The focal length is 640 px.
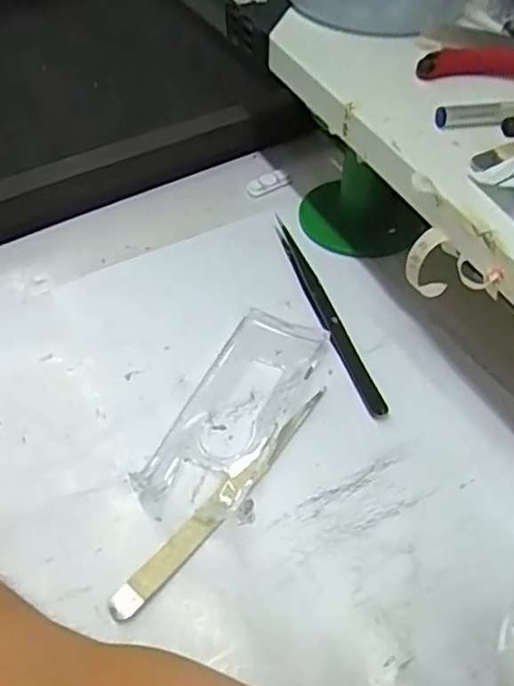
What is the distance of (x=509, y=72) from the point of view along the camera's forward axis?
0.30 metres

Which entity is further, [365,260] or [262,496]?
[365,260]

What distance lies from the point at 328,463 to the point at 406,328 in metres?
0.09

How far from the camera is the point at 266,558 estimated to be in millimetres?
241

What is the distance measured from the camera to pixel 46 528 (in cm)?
25.1

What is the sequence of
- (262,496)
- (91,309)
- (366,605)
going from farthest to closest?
(91,309)
(262,496)
(366,605)

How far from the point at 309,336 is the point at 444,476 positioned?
0.299 feet

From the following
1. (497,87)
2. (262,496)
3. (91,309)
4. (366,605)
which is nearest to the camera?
(366,605)

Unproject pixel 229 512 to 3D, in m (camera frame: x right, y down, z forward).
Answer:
(-0.011, 0.068, 0.254)

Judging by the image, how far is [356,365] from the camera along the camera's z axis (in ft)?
0.98

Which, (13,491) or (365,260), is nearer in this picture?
(13,491)

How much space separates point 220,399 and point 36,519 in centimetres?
9.0

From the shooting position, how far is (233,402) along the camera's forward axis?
286 millimetres

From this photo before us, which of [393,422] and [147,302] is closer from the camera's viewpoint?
[393,422]

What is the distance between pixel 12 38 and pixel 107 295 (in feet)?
1.18

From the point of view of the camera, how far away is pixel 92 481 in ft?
0.87

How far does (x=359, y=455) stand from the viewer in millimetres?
268

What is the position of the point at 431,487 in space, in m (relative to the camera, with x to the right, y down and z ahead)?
(0.072, 0.059, 0.257)

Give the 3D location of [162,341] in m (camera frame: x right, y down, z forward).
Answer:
(-0.045, -0.001, 0.310)

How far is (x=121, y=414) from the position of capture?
0.29 metres

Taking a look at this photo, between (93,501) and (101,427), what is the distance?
0.04 metres

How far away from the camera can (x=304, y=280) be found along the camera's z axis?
0.33 metres

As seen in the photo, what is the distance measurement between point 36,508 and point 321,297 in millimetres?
164
